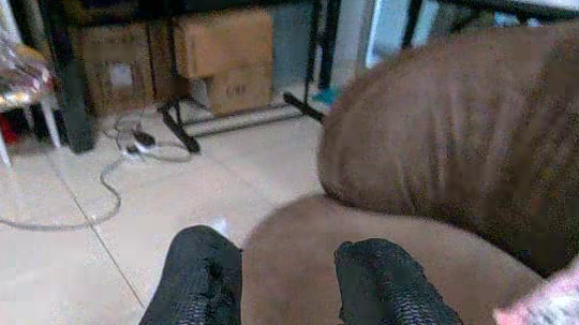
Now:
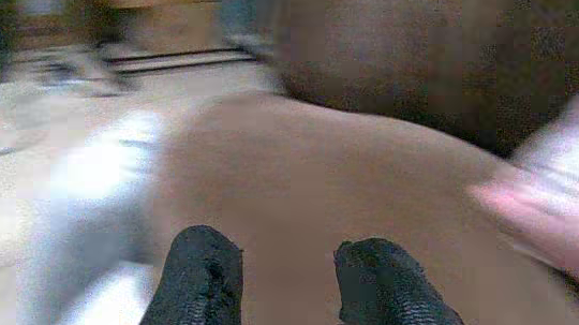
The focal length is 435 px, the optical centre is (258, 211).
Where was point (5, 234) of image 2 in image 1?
[96, 302]
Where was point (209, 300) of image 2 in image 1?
on the gripper
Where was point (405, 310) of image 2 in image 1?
on the gripper
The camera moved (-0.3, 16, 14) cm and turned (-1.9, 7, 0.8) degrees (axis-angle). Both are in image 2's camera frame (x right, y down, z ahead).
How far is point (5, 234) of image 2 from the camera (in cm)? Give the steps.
In image 1: (96, 302)
Lens distortion: small
With the camera's turn undone = (96, 302) rotated by (1.9, -7, -0.8) degrees = (35, 294)
Parallax in y = 294 - 234 = 60 px
Pixels from centre = 294 - 211 = 83 px
Depth = (focal length × move down - pixels from centre × move ahead) / parallax = (435 × 16 - 83 × 14) / 60 = (6960 - 1162) / 60 = 5798 / 60 = 96.6 cm
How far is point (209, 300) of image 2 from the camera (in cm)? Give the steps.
In image 1: it moves with the camera, so can't triangulate
Estimated depth ≈ 6.9 cm
